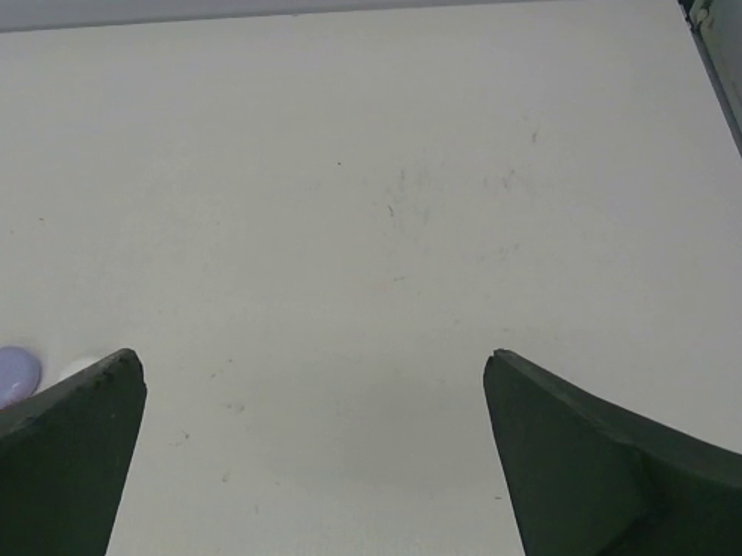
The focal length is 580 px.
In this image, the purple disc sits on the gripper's left.
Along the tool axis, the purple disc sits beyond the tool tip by 143 mm.
